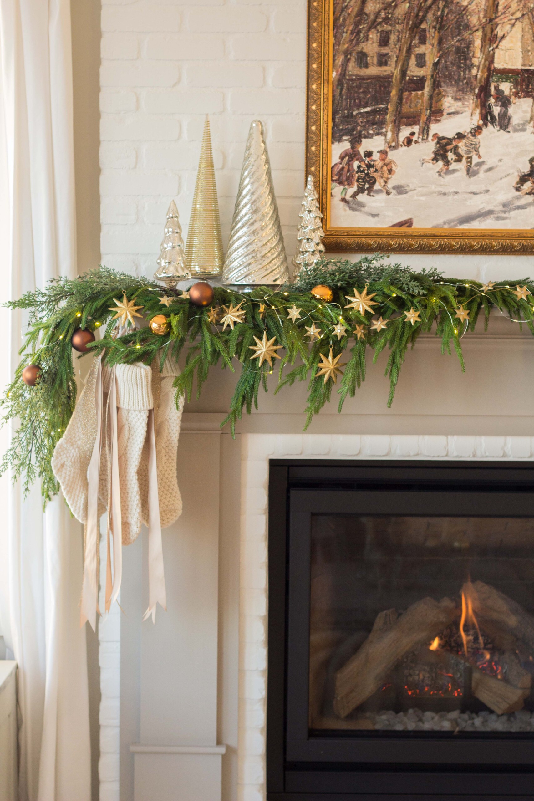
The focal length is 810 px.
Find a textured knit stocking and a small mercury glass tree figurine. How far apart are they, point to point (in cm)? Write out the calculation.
Textured knit stocking: at (132, 440), depth ≈ 184.8 cm
Small mercury glass tree figurine: at (309, 231), depth ≈ 196.2 cm
Offset across the image ≈ 64.3 cm
Depth offset = 196.2 - 184.8 = 11.4 cm
Total distance = √(offset across the image² + depth offset²) = √(64.3² + 11.4²) = 65.3 cm
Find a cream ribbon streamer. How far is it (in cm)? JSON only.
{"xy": [154, 530], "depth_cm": 184.1}
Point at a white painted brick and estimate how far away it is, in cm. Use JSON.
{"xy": [183, 102], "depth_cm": 205.8}
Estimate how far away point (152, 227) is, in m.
2.062
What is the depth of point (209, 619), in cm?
202.3
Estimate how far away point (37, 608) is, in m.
2.134
